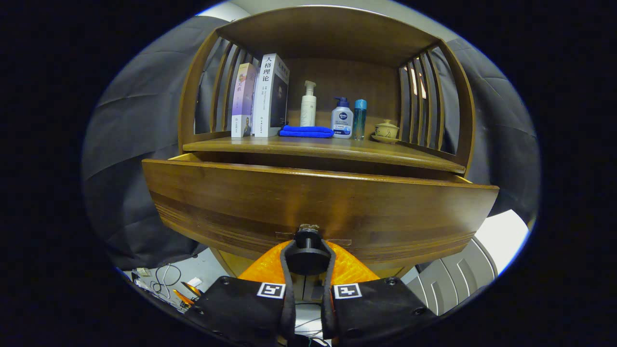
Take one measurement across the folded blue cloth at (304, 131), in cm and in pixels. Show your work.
Physical size ≈ 13.5 cm
Edge pixels: (280, 130), (334, 133)
Size in the image = √((334 - 280)² + (133 - 130)²) = 54 px
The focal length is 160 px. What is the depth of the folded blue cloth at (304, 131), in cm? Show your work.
Distance from the camera = focal length · physical size / size in the image = 160 · 13.5 / 54 = 40.0 cm
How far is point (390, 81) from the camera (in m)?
0.421
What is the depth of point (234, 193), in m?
0.140
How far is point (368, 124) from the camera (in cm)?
49.5
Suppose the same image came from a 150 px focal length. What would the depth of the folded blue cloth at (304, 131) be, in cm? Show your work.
Distance from the camera = focal length · physical size / size in the image = 150 · 13.5 / 54 = 37.5 cm
